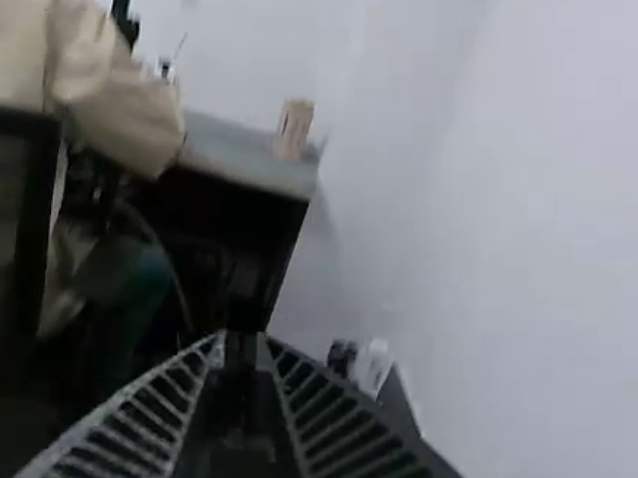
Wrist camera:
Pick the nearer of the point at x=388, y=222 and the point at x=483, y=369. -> The point at x=483, y=369.
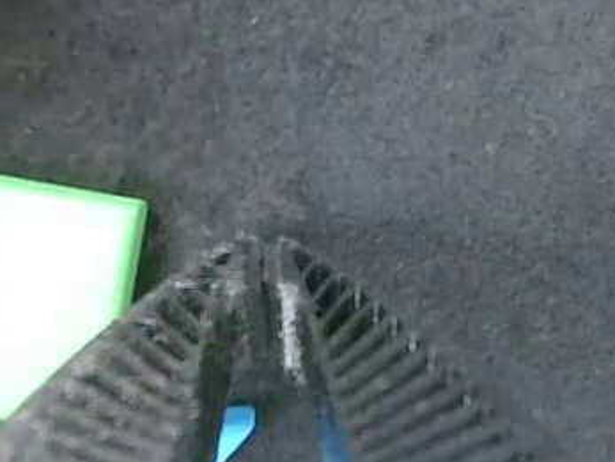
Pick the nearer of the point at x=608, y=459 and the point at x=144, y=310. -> The point at x=144, y=310.
